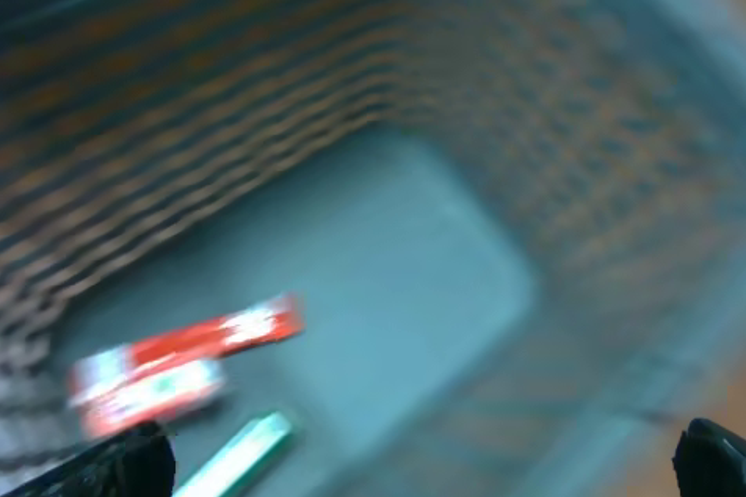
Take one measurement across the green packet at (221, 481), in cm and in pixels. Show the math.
Real span ≈ 3.0 cm
Opposite edges: (206, 464), (234, 494)
Apparent span = √((234 - 206)² + (494 - 464)²) = 41 px
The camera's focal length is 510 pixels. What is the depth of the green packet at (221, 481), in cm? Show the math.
Depth = focal length · real span / apparent span = 510 · 3.0 / 41 = 37.3 cm
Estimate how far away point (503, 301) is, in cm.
45.2
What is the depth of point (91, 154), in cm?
30.7
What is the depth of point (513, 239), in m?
0.458
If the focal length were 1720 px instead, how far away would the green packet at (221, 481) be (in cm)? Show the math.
Depth = focal length · real span / apparent span = 1720 · 3.0 / 41 = 125.9 cm
